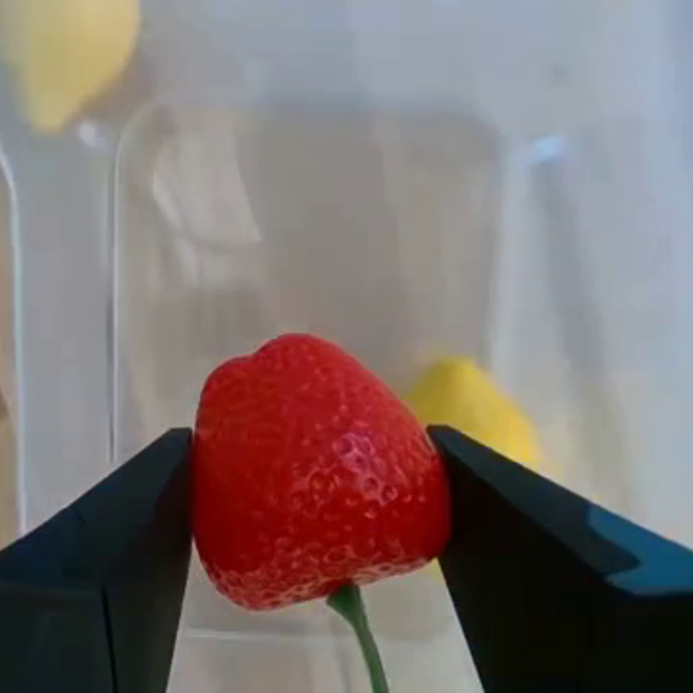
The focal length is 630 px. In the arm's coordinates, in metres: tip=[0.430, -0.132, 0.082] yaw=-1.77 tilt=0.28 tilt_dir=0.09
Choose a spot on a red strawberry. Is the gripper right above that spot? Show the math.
Red strawberry: pixel (314, 472)
Spot straight below the gripper: (318, 452)
Offset right in the image ≈ -0.001 m
Offset up in the image ≈ 0.004 m
Image right, in the arm's axes = (cos(yaw), sin(yaw)) = (cos(-1.77), sin(-1.77)) = (-0.198, -0.980)
Image up, in the arm's axes = (-sin(yaw), cos(yaw)) = (0.980, -0.198)
Move = offset right · image right + offset up · image up = -0.001 · (-0.198, -0.980) + 0.004 · (0.980, -0.198) = (0.004, 0.000) m
Goal = tip + move = (0.430, -0.132) + (0.004, 0.000) = (0.434, -0.132) m
Distance to move = √(0.004² + 0.000²) = 0.004 m
Lined up (within 0.02 m)? 0.004 < 0.02, so yes
